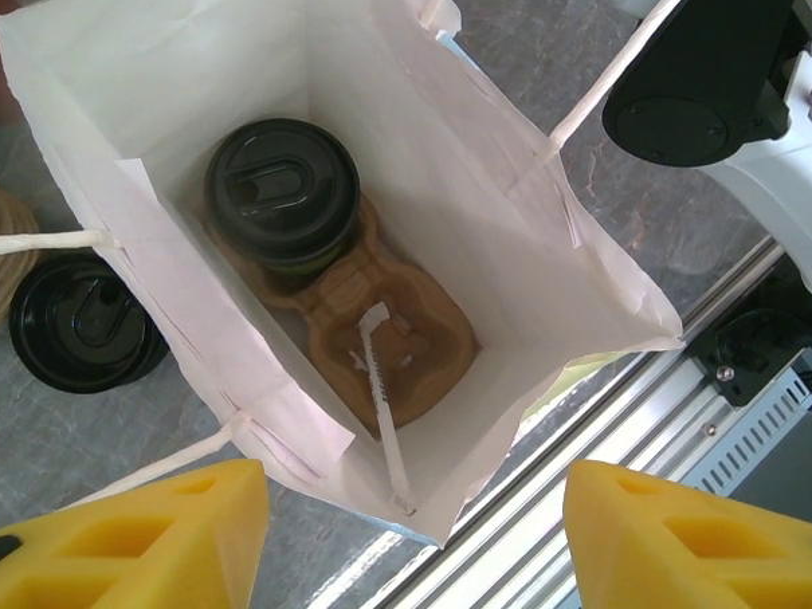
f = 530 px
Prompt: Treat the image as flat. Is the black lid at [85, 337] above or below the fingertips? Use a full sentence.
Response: The black lid at [85, 337] appears above the fingertips in the image.

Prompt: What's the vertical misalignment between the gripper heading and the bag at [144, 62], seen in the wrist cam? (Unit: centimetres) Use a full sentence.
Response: The vertical component of the bag at [144, 62]'s offset from the gripper axis, in the wrist image, is 6.2 cm up.

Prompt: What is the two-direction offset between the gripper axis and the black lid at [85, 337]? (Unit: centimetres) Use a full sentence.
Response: The in-plane displacement from the gripper axis to the black lid at [85, 337] amounts to 22.0 cm left and 10.9 cm down.

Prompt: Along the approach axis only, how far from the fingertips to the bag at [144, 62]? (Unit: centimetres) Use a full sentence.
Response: The forward distance from the fingertips along the gripper's axis to the bag at [144, 62] is 15.7 cm.

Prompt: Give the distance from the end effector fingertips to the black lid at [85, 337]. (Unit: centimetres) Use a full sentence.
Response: Distance from the claw tips to the black lid at [85, 337] is estimated at 33.4 cm.

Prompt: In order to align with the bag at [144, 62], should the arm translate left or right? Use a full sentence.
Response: To reach the bag at [144, 62], the hand has to go left.

